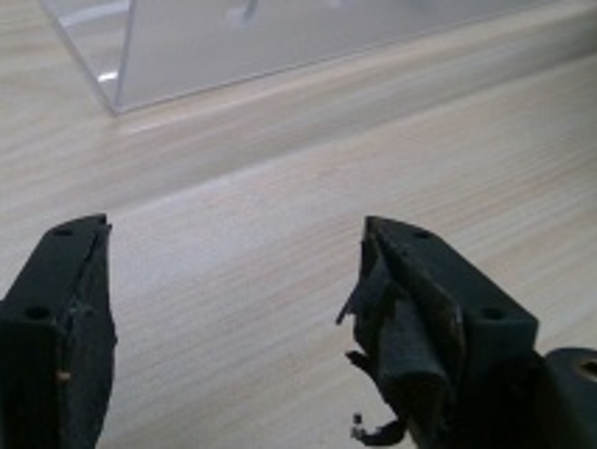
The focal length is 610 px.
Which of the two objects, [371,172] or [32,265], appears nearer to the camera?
[32,265]

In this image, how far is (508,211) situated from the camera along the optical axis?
219 mm

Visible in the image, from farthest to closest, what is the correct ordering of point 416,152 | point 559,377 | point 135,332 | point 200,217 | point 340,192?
point 416,152 → point 340,192 → point 200,217 → point 135,332 → point 559,377

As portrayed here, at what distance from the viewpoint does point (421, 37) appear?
26.1cm

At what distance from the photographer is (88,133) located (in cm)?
17.6

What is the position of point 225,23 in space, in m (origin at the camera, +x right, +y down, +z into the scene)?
(-0.022, -0.060, 0.182)

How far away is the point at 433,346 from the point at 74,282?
49mm

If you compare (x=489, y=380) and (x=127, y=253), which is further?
(x=127, y=253)

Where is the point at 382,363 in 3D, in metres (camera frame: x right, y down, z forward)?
(0.011, 0.020, 0.090)

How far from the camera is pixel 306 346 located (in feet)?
0.53

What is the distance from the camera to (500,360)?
79mm

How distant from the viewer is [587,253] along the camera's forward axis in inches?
8.64

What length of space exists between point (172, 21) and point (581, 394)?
0.455 feet

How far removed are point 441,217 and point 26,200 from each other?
12.8 cm

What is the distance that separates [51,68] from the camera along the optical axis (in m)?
0.18

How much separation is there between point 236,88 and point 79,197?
0.07 m

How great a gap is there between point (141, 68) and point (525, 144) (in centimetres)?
14.6

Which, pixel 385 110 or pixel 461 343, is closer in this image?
pixel 461 343

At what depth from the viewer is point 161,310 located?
0.498 feet

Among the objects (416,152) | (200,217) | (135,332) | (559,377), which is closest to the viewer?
(559,377)

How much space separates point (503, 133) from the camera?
24.3cm

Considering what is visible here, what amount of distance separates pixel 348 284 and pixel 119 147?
7.8cm

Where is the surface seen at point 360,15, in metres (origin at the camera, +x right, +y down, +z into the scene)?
(0.020, -0.073, 0.221)
